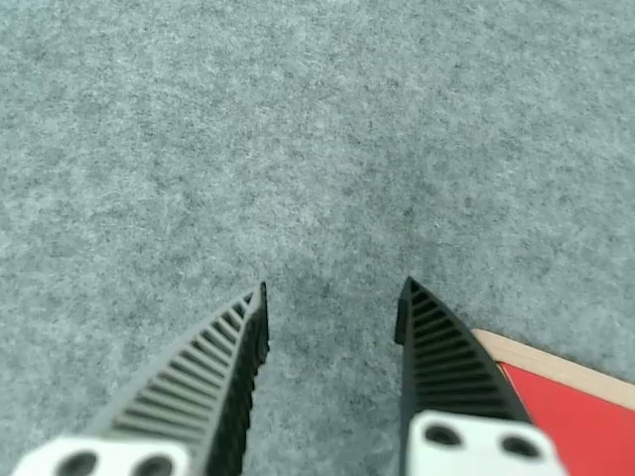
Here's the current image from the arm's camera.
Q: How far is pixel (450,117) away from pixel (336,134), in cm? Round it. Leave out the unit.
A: 5
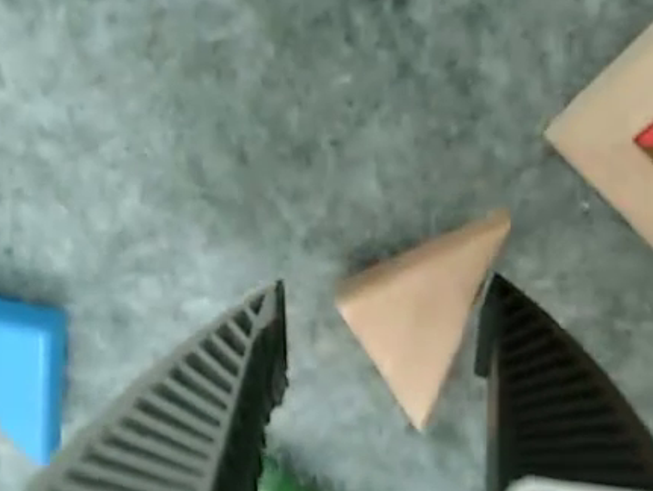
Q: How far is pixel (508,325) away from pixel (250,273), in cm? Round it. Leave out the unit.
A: 5
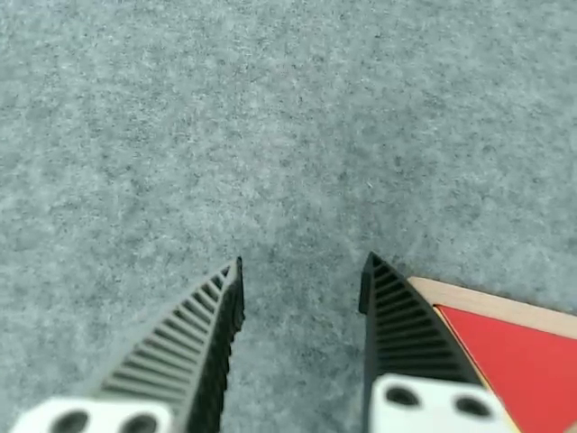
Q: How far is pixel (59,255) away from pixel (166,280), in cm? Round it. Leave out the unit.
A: 4
